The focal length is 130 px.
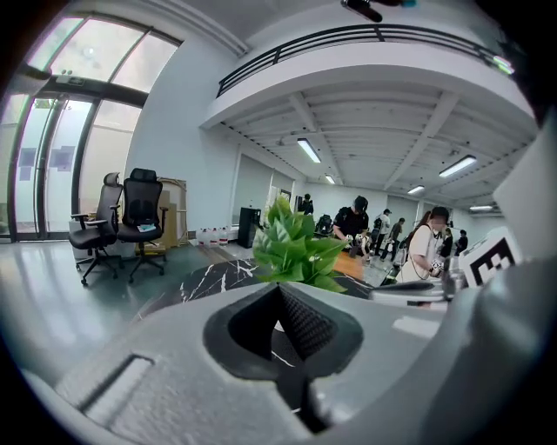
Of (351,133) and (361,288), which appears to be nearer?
(361,288)

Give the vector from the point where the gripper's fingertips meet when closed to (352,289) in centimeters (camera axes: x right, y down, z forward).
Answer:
(28.9, 22.7, 34.7)

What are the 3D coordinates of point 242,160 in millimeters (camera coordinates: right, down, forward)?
(-985, -1642, 3298)

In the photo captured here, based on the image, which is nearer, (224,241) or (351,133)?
(351,133)

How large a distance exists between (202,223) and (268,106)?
262.9 cm

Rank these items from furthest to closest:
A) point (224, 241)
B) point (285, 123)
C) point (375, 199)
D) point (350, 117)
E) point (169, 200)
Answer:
point (375, 199), point (224, 241), point (285, 123), point (169, 200), point (350, 117)

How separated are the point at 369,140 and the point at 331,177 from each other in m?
2.268

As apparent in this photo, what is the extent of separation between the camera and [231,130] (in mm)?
2647

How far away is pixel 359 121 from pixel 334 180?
298.5 cm

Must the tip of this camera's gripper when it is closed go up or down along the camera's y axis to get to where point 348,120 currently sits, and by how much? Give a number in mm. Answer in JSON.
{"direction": "up", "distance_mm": 1741}

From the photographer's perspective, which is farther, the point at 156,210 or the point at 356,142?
the point at 356,142

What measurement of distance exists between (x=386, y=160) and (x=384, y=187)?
5.906ft

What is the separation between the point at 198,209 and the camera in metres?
2.522

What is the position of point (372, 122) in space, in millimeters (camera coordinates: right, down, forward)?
(1524, -1608, 1554)

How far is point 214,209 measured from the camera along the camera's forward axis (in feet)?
9.327

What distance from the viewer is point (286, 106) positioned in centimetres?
172.0

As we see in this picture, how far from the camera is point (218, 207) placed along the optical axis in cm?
293.3

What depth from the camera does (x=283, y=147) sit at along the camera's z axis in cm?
339.9

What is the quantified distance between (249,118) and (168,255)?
286.1 cm

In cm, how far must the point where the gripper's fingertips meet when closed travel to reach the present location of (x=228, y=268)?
45.7

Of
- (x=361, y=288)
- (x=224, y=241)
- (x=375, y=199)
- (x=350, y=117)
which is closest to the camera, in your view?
(x=361, y=288)

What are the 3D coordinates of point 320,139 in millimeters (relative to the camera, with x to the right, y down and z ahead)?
(881, -1720, 2440)

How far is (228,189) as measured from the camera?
3.065 meters

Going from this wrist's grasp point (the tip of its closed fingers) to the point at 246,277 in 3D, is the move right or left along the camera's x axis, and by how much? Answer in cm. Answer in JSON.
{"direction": "left", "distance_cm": 12.6}

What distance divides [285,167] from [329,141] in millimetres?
2339

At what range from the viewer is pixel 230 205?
318.9 centimetres

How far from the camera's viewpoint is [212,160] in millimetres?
2536
